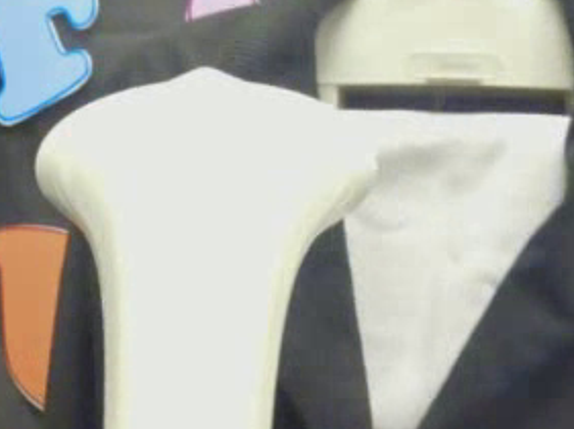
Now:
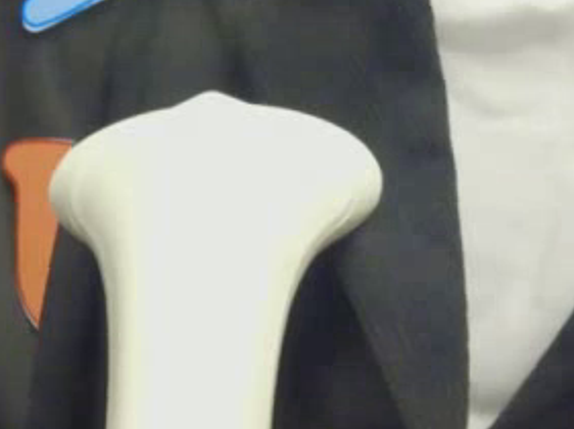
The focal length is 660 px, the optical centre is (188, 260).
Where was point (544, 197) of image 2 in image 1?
[423, 290]
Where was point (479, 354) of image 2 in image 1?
[379, 409]
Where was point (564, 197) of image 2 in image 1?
[438, 289]
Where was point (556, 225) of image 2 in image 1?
[434, 311]
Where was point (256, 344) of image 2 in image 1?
moved
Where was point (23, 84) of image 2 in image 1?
out of view
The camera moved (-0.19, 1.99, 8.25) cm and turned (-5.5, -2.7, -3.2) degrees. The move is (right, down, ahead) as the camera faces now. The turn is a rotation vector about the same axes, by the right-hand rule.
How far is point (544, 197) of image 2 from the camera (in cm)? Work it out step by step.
Same point in image 1: (423, 290)
Lens distortion: too large to triangulate
Depth ≈ 20.3 cm
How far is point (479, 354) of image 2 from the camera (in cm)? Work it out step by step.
Same point in image 1: (379, 409)
Lens distortion: too large to triangulate
Depth ≈ 21.6 cm
